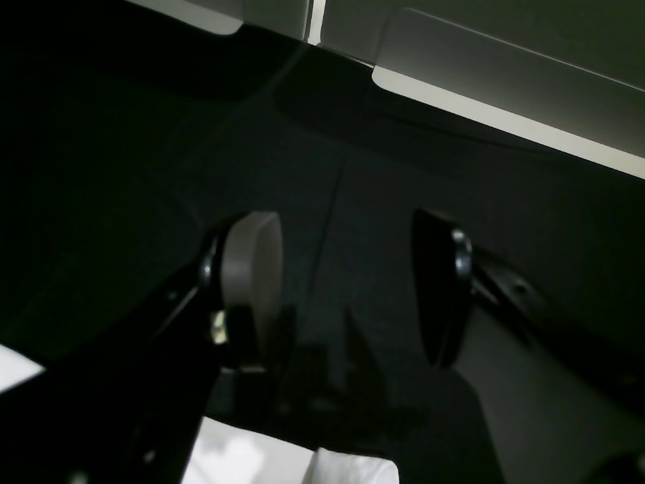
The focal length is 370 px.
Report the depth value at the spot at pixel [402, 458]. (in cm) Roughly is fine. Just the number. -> 31
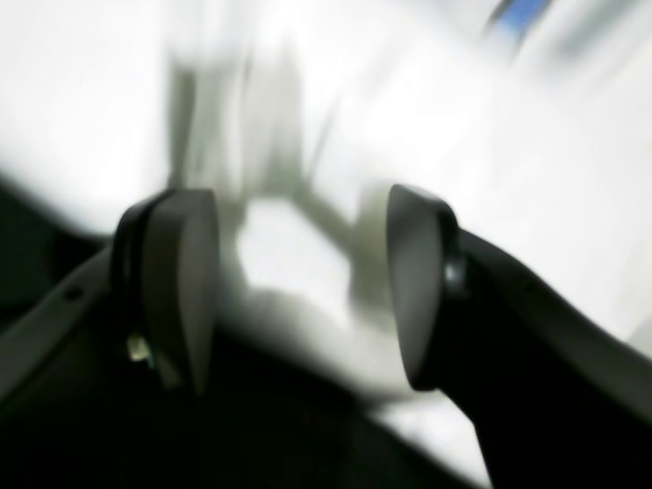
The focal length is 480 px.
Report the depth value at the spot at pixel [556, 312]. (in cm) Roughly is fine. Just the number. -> 7
